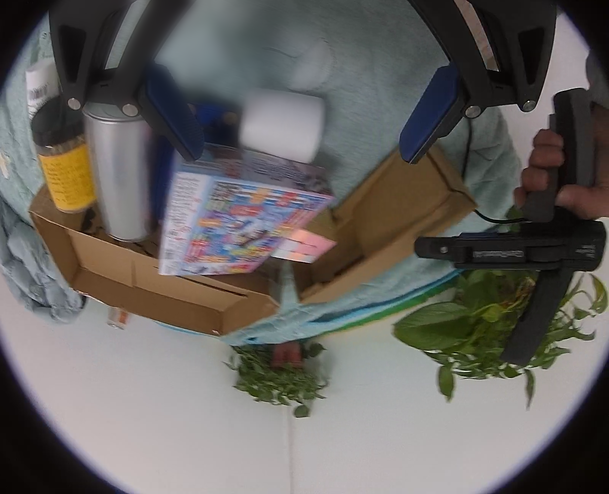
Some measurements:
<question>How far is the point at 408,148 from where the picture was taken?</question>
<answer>9.3 centimeters.</answer>
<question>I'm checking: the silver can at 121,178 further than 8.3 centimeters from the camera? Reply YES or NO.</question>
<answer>YES.</answer>
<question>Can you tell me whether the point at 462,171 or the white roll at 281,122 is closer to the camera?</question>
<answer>The white roll at 281,122.</answer>
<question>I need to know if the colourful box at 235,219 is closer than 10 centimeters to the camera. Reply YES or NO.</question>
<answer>NO.</answer>
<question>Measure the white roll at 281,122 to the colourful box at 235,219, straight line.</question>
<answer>8.1 centimeters.</answer>
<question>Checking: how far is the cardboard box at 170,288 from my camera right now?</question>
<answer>44.9 centimeters.</answer>
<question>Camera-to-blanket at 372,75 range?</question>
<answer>15.1 centimeters.</answer>
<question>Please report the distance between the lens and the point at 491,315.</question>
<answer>23.7 centimeters.</answer>
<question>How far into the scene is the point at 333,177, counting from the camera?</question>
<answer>24.3 centimeters.</answer>
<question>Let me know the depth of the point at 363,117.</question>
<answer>18.5 centimeters.</answer>
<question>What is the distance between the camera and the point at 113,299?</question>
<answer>39.5 centimeters.</answer>
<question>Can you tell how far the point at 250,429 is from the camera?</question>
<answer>76.1 centimeters.</answer>
